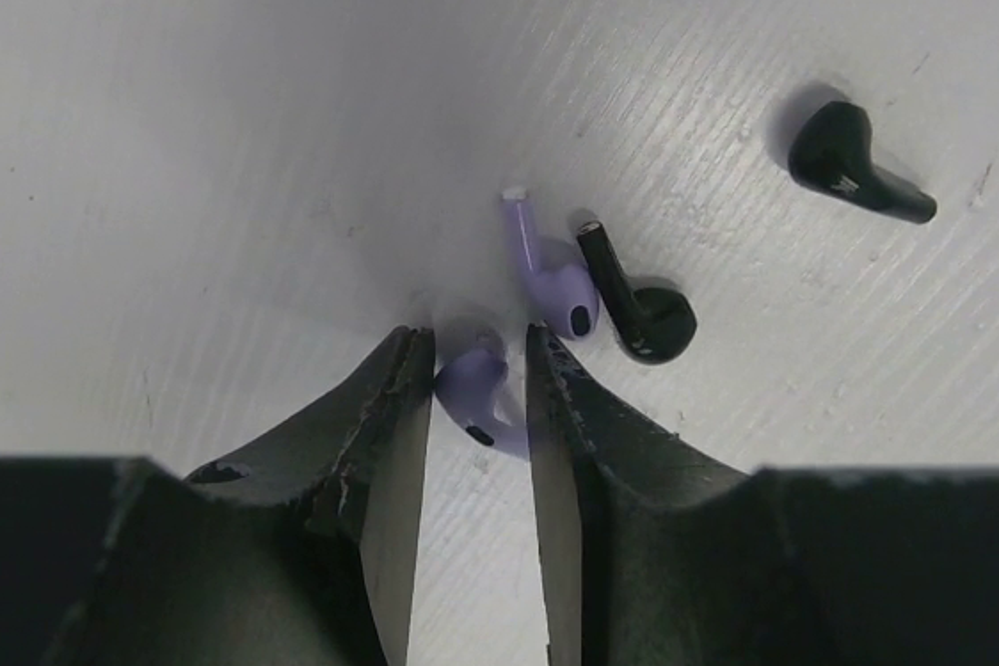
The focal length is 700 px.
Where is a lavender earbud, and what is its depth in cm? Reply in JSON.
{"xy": [564, 292], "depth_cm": 14.0}
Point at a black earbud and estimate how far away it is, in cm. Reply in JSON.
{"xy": [827, 160], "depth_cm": 12.2}
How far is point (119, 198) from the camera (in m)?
0.140
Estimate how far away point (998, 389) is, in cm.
15.0
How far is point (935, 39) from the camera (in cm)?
12.0
